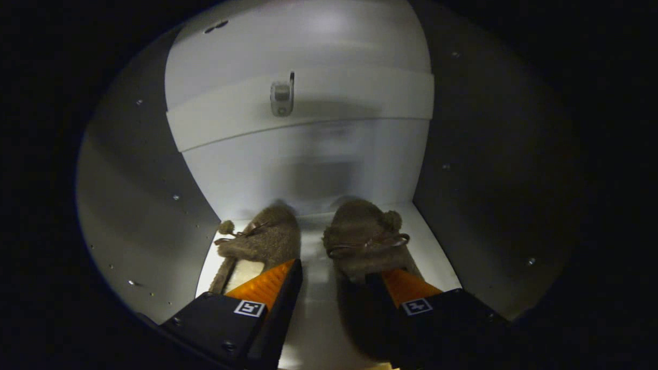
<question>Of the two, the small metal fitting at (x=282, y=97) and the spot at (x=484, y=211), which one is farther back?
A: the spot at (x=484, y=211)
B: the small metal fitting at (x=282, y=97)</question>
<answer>B</answer>
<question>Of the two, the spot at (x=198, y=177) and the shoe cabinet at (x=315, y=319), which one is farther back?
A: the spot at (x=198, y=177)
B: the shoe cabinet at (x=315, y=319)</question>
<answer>A</answer>
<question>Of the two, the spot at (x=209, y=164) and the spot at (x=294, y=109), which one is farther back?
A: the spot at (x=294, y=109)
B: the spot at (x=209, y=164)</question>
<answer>B</answer>
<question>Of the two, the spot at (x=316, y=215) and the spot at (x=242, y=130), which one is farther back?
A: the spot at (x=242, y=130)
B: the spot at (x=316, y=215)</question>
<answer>B</answer>
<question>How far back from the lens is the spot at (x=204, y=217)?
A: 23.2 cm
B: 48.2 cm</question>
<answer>A</answer>
